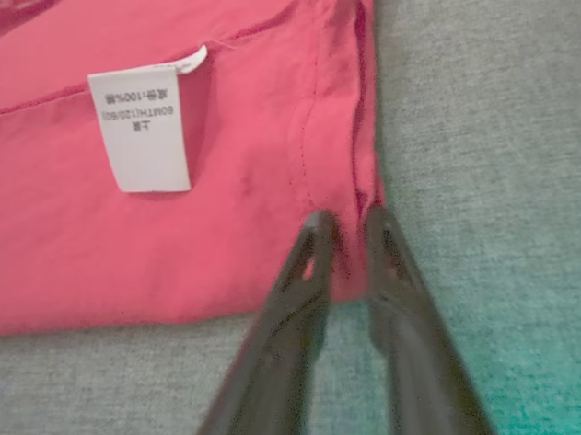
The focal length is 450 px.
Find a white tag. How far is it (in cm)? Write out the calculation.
Position in the image: (136, 94)
Endpoints: (147, 66), (179, 190)
Span in pixels = √((179 - 147)² + (190 - 66)²) = 128 px
True span ≈ 3.5 cm
Distance from the camera = focal length · true span / span in pixels = 450 · 3.5 / 128 = 12.3 cm
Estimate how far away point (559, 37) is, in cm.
13.2
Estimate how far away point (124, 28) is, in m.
0.201
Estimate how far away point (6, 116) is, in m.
0.176
